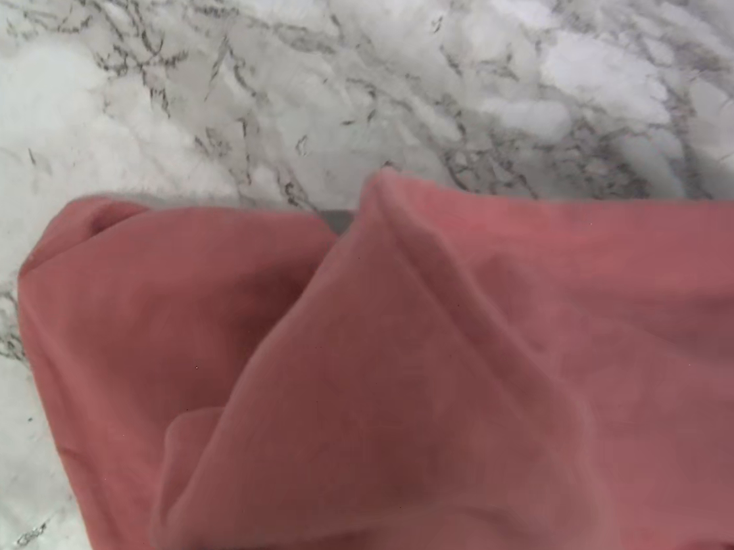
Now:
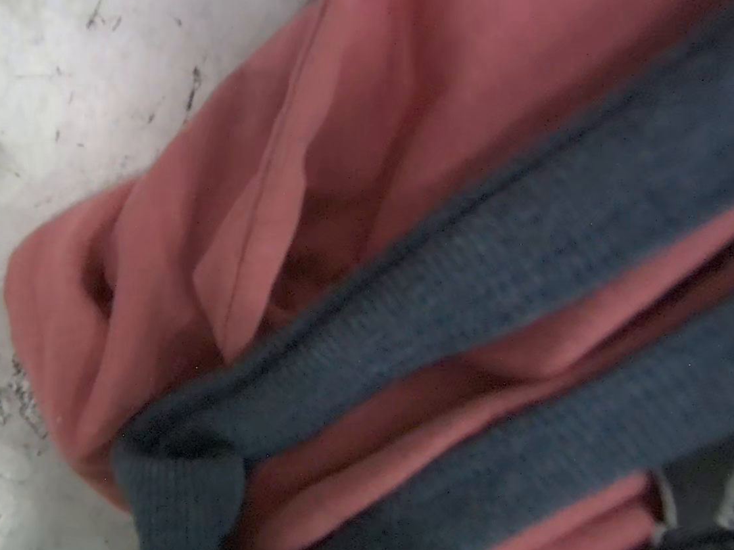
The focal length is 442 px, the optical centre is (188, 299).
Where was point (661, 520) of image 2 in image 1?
out of view
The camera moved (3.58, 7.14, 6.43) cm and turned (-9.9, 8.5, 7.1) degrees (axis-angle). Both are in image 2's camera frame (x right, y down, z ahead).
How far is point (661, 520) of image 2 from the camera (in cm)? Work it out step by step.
Same point in image 1: out of view, so can't triangulate
Depth: about 7.5 cm
